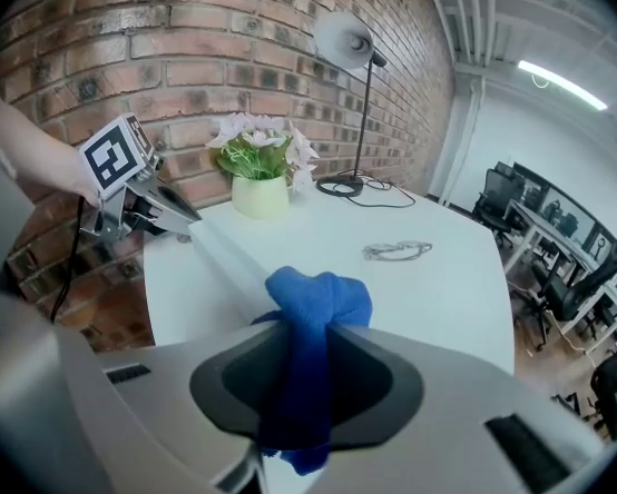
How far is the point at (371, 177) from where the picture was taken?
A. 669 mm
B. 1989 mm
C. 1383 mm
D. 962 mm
A.
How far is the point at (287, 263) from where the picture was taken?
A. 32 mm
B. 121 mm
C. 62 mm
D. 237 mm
D.
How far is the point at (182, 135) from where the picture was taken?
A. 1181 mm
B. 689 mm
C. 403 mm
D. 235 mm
D.
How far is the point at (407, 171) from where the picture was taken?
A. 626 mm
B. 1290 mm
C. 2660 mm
B.
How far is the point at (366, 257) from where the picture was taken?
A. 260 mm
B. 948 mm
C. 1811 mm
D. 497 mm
A.
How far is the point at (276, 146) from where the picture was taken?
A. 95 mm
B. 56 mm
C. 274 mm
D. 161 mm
C.
